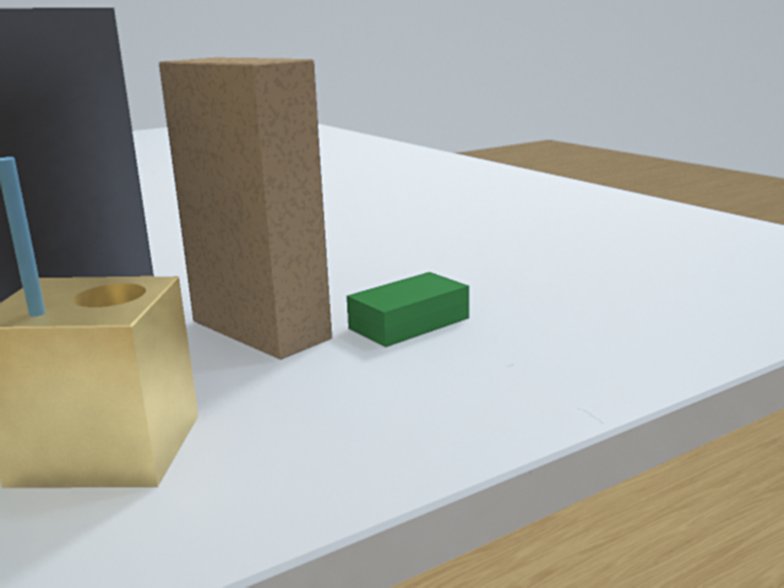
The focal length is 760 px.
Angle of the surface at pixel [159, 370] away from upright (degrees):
0
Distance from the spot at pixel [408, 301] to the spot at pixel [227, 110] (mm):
139
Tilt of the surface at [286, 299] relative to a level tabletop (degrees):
90
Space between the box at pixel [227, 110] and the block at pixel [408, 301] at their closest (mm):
15
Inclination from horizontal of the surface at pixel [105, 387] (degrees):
90
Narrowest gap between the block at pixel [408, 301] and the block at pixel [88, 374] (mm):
111
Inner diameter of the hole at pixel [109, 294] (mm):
28
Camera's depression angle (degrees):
20
